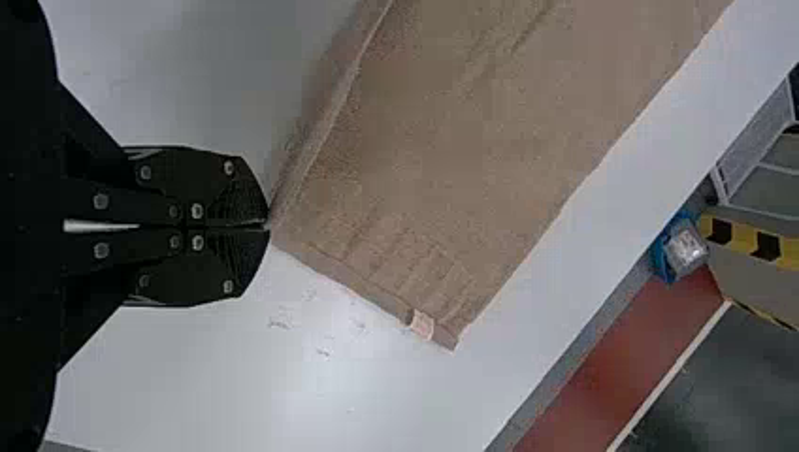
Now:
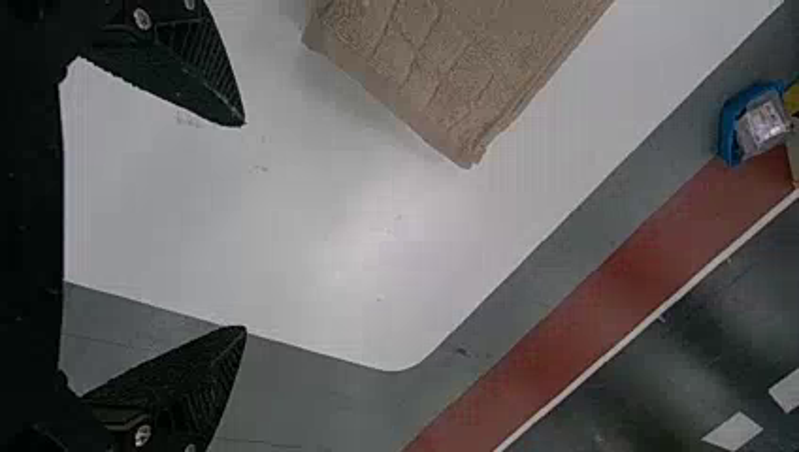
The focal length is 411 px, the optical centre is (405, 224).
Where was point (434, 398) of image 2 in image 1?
out of view
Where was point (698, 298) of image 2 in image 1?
[663, 410]
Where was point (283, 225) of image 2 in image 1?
[332, 396]
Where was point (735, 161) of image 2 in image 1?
[670, 279]
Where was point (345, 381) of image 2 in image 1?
out of view
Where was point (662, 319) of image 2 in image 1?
[633, 434]
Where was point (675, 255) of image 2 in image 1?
[635, 367]
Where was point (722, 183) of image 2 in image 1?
[663, 298]
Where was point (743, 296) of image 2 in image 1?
[703, 406]
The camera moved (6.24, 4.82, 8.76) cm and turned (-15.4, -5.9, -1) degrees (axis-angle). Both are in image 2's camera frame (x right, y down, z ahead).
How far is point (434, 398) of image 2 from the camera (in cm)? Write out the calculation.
In image 1: out of view, so can't triangulate
Estimated depth ≈ 213.0 cm
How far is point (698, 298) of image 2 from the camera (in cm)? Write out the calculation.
In image 1: (663, 410)
Lens distortion: small
With the camera's turn undone = (663, 410) rotated by (15.4, 5.9, 1) degrees = (699, 301)
Shift in y = 301 − 298 = 3 px, too small to triangulate
Estimated depth ≈ 262.8 cm
